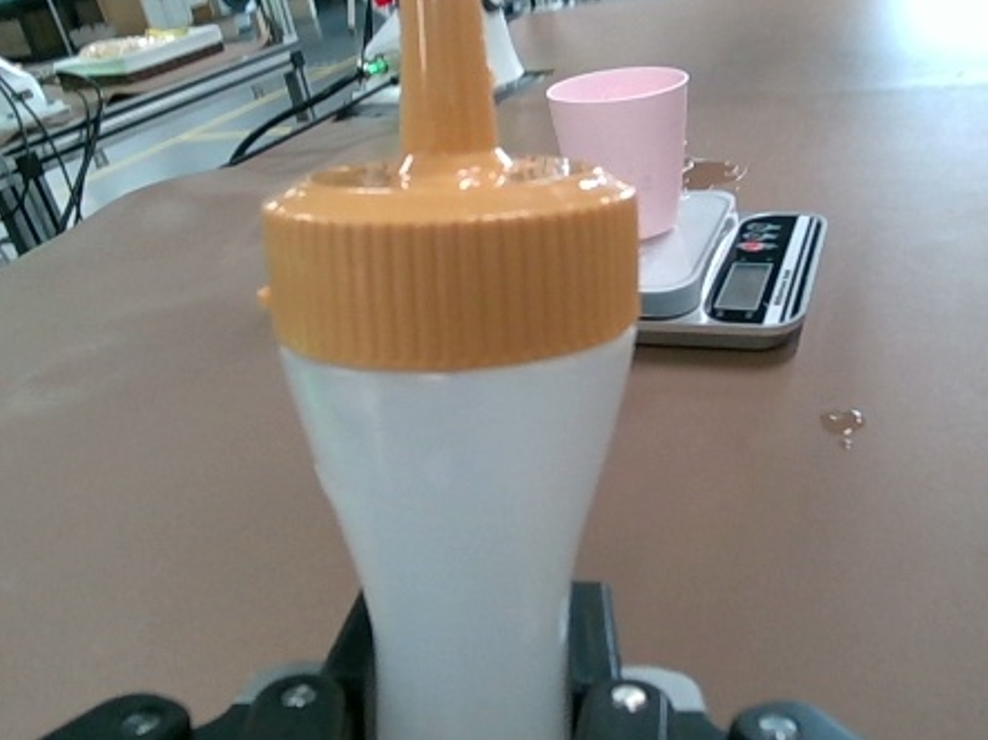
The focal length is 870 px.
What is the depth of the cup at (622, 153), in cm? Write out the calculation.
True span ≈ 6.5 cm
Endpoints: (563, 153), (683, 153)
Apparent span = 683 - 563 = 120 px
Depth = focal length × true span / apparent span = 870 × 6.5 / 120 = 47.1 cm
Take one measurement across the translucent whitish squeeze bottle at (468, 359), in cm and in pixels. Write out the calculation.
True span ≈ 4.2 cm
Endpoints: (284, 359), (627, 359)
Apparent span = 627 - 284 = 343 px
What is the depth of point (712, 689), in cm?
26.1
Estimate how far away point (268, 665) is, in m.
0.298
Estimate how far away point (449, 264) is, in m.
0.094
